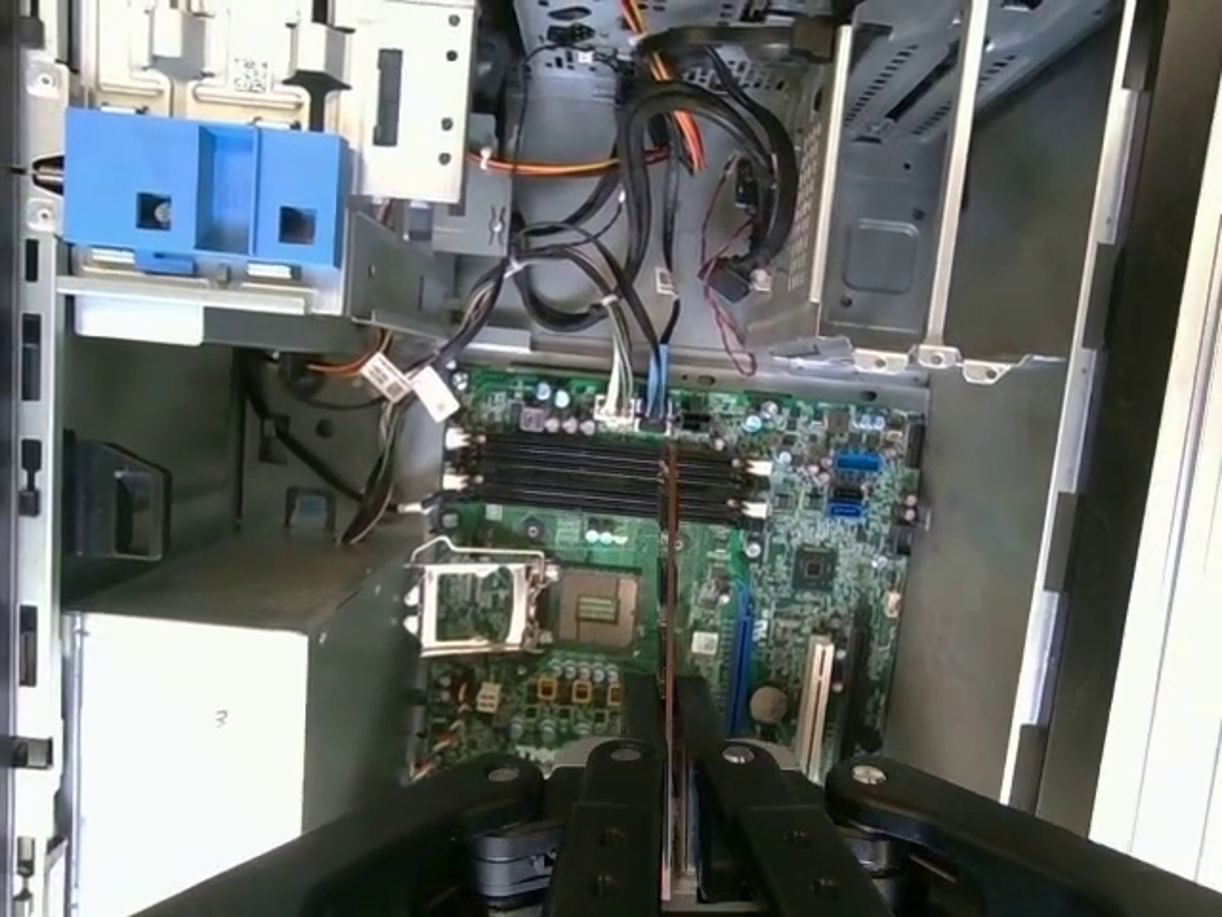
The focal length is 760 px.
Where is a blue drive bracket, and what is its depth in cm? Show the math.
Location: (167, 190)
Opposite edges: (66, 185), (343, 213)
Apparent span = √((343 − 66)² + (213 − 185)²) = 278 px
Physical span ≈ 8.3 cm
Depth = focal length × physical span / apparent span = 760 × 8.3 / 278 = 22.7 cm
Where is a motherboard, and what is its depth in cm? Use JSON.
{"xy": [799, 507], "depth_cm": 38.7}
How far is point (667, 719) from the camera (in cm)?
13.9
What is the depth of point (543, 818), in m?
0.11
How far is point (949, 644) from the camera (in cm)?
33.8
